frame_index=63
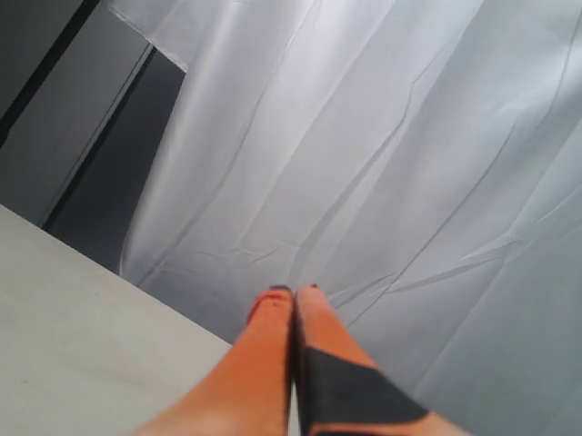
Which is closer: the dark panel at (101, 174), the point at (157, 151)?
the point at (157, 151)

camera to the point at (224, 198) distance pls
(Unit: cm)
78.3cm

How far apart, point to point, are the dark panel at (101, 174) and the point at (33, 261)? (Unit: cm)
53.6cm

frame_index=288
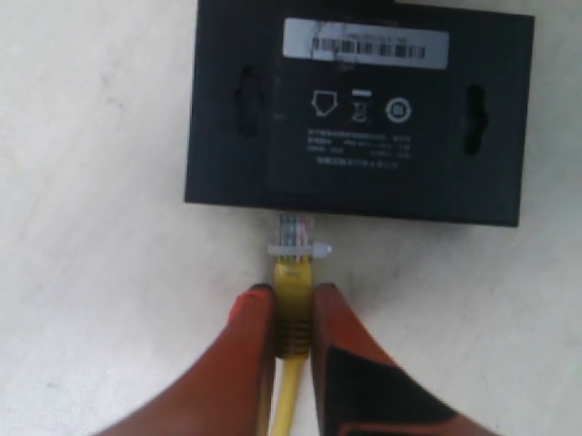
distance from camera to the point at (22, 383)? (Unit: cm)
12.6cm

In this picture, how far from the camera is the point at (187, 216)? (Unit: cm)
12.8cm

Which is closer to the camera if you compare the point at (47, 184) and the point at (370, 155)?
the point at (370, 155)

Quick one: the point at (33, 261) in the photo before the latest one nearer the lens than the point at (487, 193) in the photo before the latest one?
yes

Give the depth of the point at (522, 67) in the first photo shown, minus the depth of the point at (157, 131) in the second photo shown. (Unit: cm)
61.3cm

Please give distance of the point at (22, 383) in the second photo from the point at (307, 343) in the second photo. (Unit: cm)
8.2cm

